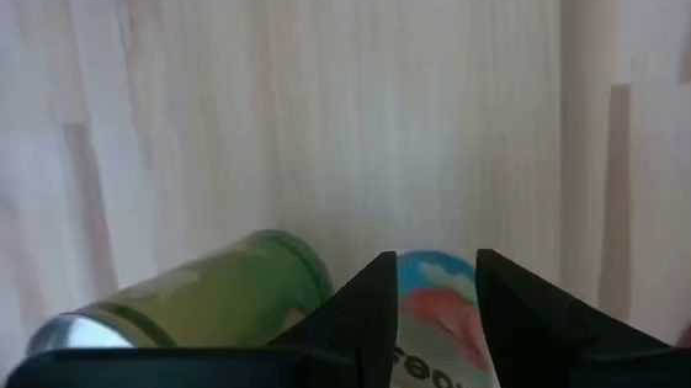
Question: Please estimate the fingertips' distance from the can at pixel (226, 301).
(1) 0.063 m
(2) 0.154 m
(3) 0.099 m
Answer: 3

